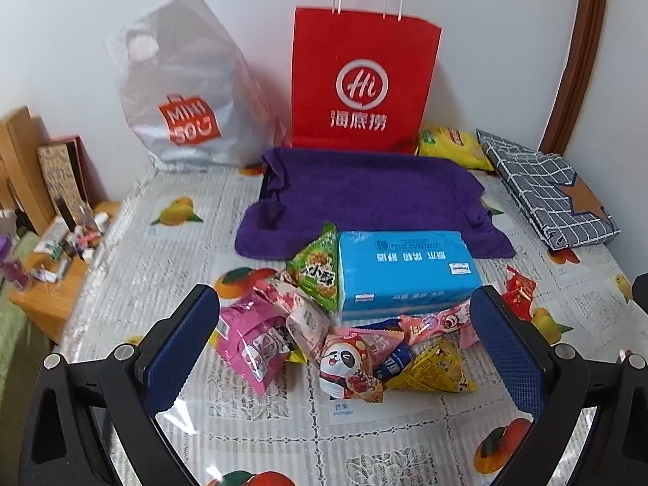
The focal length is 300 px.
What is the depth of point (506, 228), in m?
0.449
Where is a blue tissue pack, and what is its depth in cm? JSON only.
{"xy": [417, 271], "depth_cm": 29.7}
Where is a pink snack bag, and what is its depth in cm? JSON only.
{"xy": [251, 326], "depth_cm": 22.7}
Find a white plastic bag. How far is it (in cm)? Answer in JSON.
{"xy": [193, 103], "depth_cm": 39.6}
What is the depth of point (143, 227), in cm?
37.1
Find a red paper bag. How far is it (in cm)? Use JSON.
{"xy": [362, 67], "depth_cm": 44.0}
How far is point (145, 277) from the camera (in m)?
0.309
